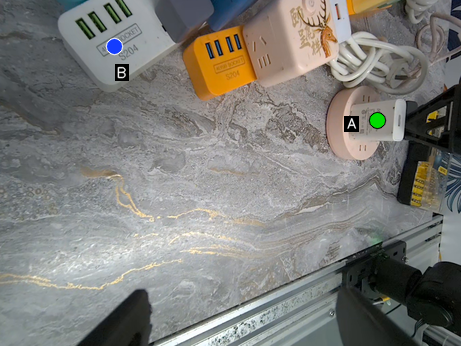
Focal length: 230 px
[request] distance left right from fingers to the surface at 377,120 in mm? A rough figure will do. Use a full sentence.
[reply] Compared with the fingertips, the surface at 377,120 sits off to the side by 169 millimetres right.
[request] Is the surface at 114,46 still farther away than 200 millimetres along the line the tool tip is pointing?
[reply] no
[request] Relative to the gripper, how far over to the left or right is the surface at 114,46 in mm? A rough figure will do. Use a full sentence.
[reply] Laterally, the surface at 114,46 lies away from the gripper tips by 97 millimetres left.
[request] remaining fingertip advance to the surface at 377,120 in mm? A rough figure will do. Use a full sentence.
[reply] The forward offset of the surface at 377,120 from the gripper's fingertips along the approach axis is 232 millimetres.
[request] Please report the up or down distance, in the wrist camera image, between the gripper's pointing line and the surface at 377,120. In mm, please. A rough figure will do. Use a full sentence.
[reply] To line the gripper up with the surface at 377,120 in its own frame, it must move 12 millimetres up.
